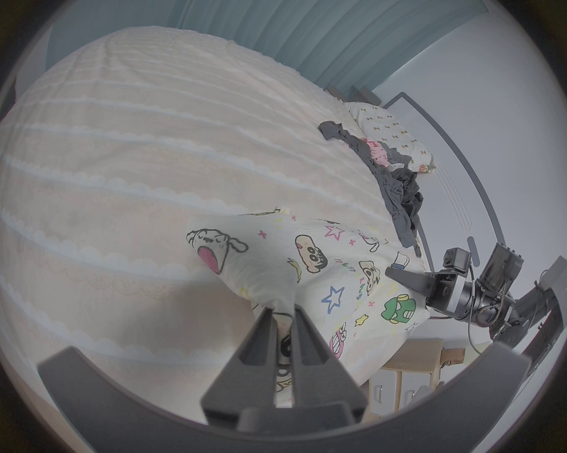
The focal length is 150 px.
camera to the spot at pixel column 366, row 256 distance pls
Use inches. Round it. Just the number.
7

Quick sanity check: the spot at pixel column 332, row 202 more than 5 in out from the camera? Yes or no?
yes

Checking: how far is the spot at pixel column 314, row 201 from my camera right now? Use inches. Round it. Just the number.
10

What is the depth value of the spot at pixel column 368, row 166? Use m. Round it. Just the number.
0.54

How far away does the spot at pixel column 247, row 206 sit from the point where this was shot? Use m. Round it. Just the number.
0.19

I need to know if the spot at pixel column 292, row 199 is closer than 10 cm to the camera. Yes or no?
no

